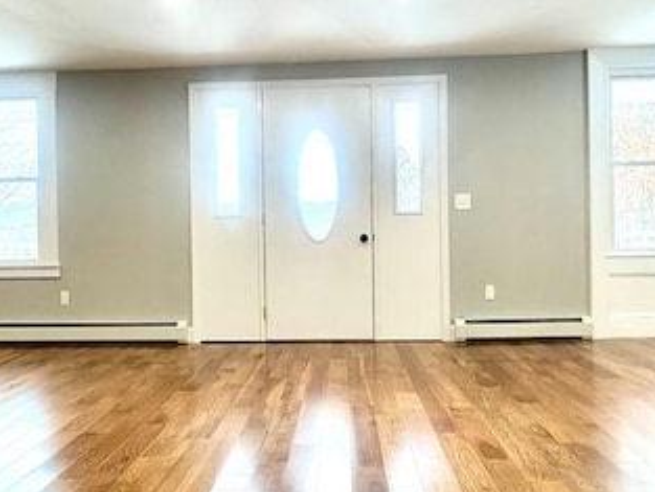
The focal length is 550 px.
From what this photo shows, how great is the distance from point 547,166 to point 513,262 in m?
0.85

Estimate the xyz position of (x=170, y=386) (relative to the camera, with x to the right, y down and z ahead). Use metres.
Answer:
(-0.95, 0.84, 3.31)

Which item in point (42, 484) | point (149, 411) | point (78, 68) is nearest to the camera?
point (42, 484)

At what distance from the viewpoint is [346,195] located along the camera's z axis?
183 inches

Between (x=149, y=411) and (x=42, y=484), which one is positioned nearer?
(x=42, y=484)

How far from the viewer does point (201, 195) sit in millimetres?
4682

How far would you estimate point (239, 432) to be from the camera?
2504 mm

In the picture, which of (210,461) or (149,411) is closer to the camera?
(210,461)

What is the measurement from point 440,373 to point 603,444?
1.32 meters

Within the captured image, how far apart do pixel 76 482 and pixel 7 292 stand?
3.36m

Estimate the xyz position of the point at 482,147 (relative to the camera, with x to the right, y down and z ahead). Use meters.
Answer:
(1.30, -0.84, 4.65)

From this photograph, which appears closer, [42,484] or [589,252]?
[42,484]

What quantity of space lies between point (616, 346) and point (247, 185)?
3.21 metres

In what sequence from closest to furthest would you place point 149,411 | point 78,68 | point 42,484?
point 42,484 < point 149,411 < point 78,68

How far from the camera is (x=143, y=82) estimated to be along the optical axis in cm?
469

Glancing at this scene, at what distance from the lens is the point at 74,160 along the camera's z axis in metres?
4.70

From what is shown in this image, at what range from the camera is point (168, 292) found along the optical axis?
4726 millimetres

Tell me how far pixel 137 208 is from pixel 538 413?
11.6ft

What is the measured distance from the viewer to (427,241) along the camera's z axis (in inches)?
183

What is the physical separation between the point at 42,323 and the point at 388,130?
3.41m

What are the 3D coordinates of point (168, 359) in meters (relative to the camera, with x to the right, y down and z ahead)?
(-1.20, 0.84, 4.10)

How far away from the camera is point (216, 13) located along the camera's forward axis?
3.47 meters

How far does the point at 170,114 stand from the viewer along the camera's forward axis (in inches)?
184
